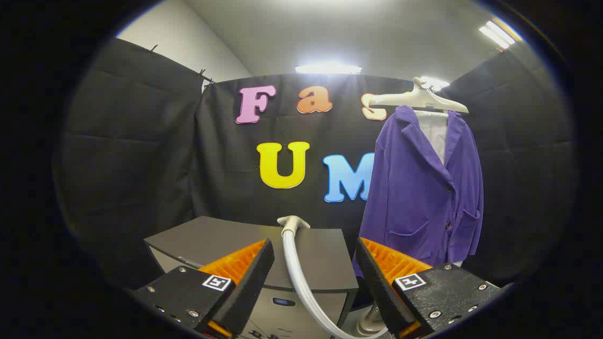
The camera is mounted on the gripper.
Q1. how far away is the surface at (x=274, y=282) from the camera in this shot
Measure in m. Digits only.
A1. 0.246

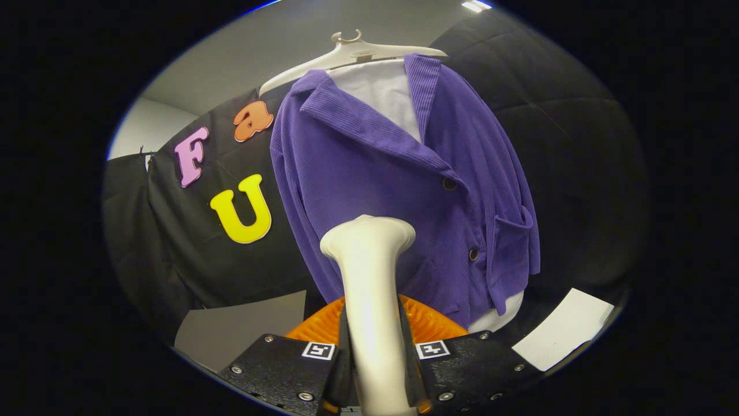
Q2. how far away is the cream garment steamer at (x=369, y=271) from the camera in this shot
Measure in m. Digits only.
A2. 0.125

